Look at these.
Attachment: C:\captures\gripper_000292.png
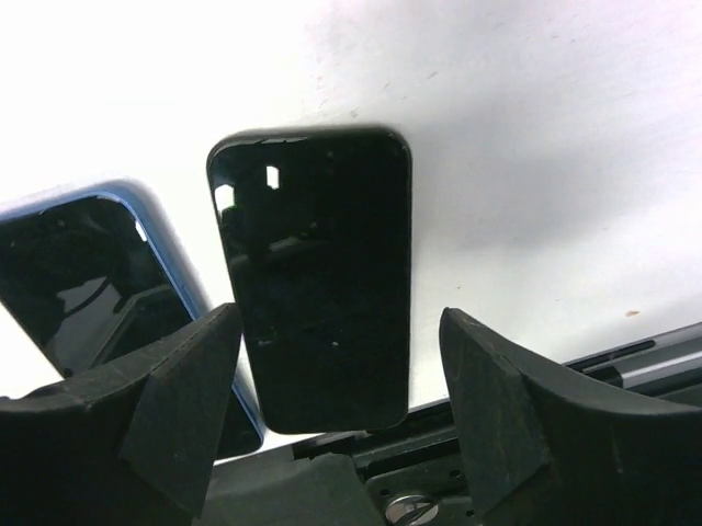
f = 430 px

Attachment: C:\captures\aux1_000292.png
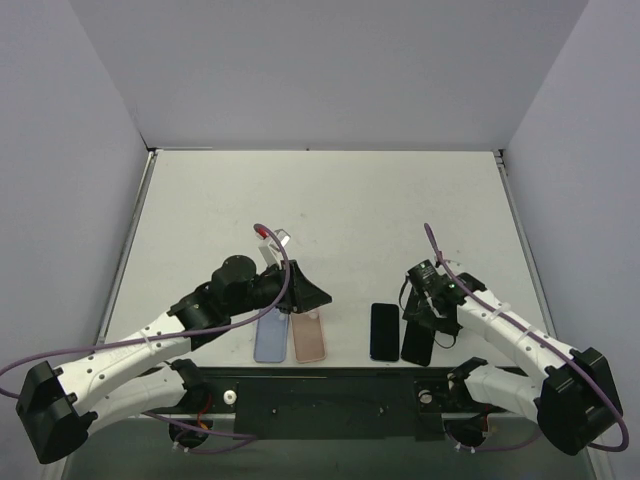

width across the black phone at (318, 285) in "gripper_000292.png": 7.0cm
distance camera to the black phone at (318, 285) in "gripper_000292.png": 17.3cm
